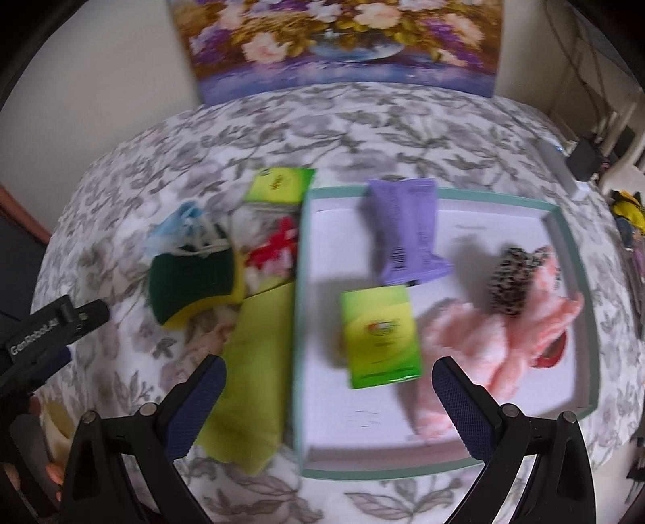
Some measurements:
In the camera's frame, with x right, y down, z forward, what is the (x, y, z) position of the leopard scrunchie in millimeters? 139, -4, 150
